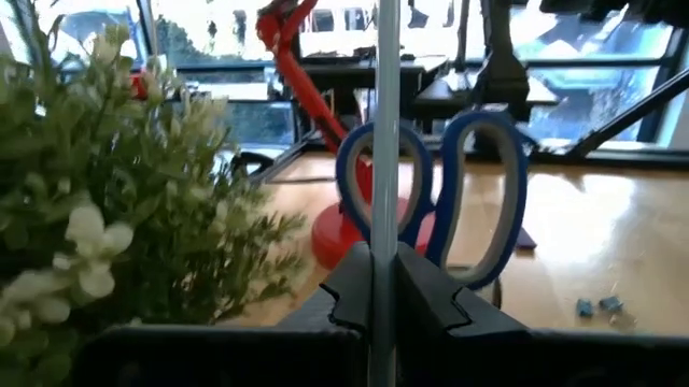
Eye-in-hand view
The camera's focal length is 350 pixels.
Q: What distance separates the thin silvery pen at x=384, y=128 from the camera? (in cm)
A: It's roughly 9.5 cm from the lens.
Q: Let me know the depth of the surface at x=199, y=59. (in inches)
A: Roughly 131.7 in from the viewpoint.
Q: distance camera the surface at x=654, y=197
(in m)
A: About 0.483 m from the camera.
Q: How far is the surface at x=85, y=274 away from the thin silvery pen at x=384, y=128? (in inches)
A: About 3.1 in, straight-line.
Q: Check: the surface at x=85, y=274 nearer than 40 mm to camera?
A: nope
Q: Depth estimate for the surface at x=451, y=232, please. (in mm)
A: It's about 134 mm away.
